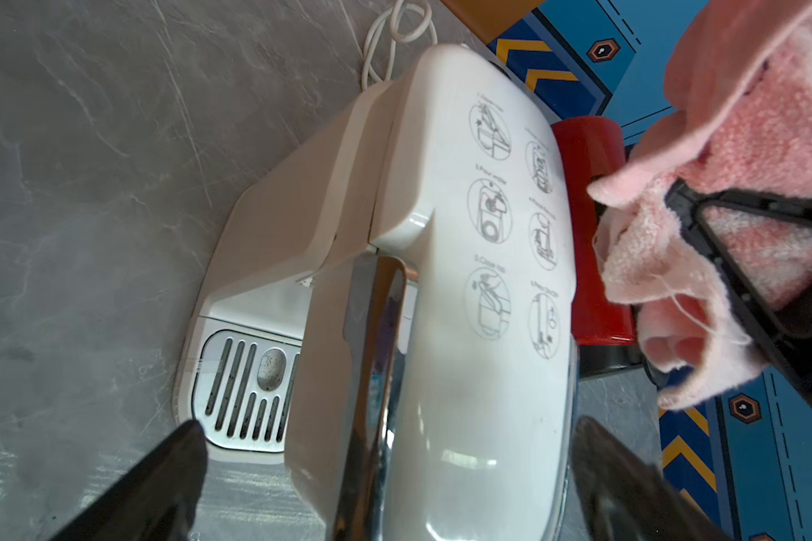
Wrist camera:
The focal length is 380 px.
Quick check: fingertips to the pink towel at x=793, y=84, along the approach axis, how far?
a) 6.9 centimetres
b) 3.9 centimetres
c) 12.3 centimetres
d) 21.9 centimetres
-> a
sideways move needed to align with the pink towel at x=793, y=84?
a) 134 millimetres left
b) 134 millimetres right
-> b
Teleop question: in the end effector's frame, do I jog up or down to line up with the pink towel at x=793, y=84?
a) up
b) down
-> a
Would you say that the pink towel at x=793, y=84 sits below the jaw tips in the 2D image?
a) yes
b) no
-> b
